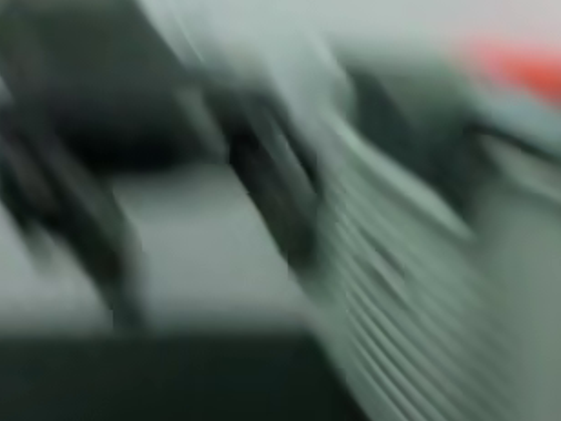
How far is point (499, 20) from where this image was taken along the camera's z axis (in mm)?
801

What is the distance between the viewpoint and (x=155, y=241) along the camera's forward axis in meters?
0.772

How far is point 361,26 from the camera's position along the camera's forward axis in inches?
30.29

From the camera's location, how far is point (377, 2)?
768 millimetres

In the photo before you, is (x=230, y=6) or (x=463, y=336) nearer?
(x=463, y=336)

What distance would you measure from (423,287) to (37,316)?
0.972 feet

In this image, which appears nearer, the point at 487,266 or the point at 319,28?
the point at 487,266

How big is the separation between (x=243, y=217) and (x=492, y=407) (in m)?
0.327

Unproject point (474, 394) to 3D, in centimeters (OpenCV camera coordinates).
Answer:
(8.7, 8.2, 50.3)

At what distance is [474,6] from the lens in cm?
79.1

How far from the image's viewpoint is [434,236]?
51.8 cm

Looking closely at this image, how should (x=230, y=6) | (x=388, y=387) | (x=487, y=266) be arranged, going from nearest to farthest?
(x=487, y=266) → (x=388, y=387) → (x=230, y=6)

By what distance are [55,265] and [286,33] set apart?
0.740 ft

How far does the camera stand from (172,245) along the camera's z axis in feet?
2.547

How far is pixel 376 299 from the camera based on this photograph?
584 millimetres

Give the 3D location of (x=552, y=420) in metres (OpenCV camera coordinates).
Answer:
(0.115, 0.088, 0.476)

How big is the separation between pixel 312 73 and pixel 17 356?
10.94 inches

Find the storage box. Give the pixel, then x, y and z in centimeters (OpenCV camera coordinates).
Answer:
(558, 327), at (11.4, 4.8, 46.1)
